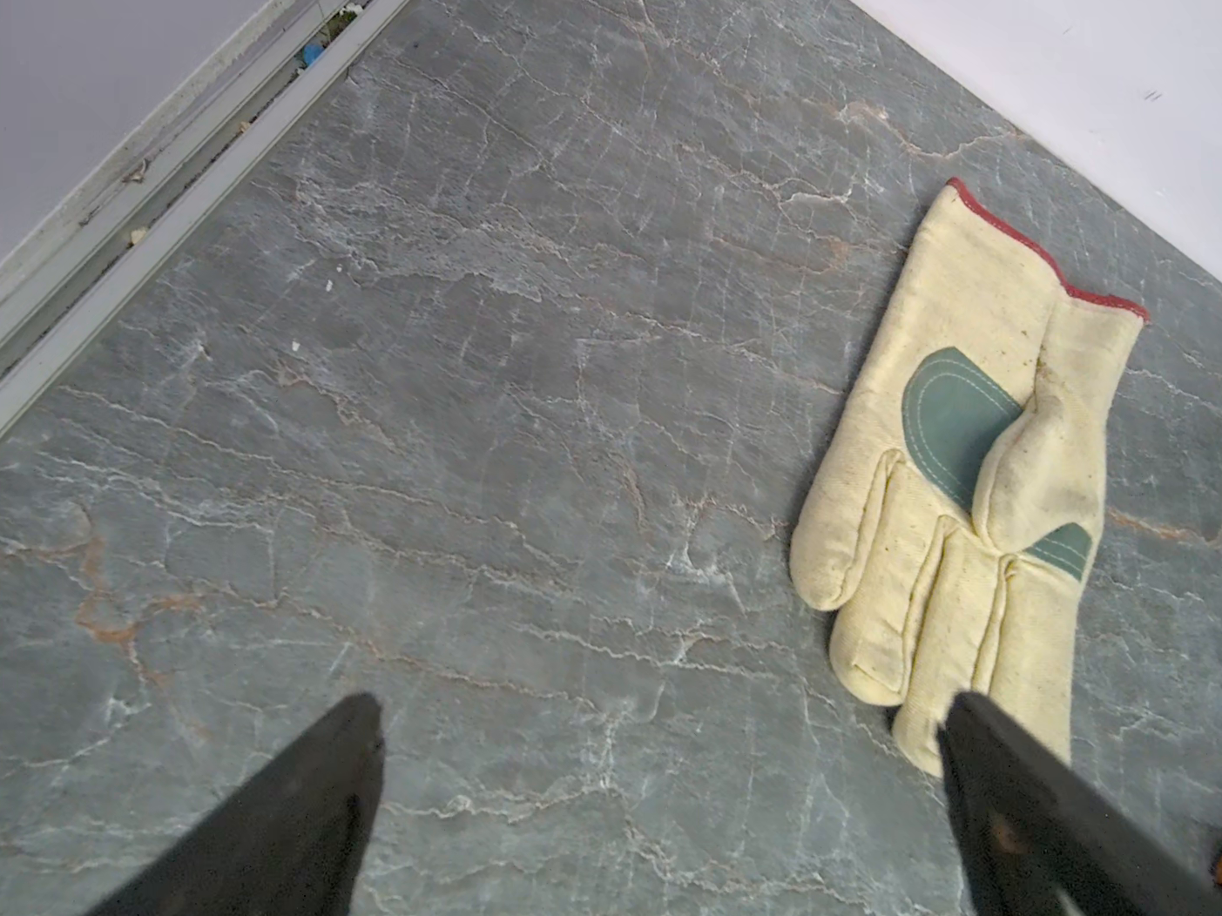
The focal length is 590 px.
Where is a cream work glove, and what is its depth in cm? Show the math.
Pixel: (975, 466)
Edge pixels: (909, 757), (1005, 224)
Apparent size = √((1005 - 909)² + (757 - 224)²) = 542 px
Real size ≈ 24.7 cm
Distance = focal length · real size / apparent size = 590 · 24.7 / 542 = 26.9 cm
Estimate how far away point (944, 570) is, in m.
0.244
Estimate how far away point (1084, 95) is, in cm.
35.8
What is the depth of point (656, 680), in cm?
21.2
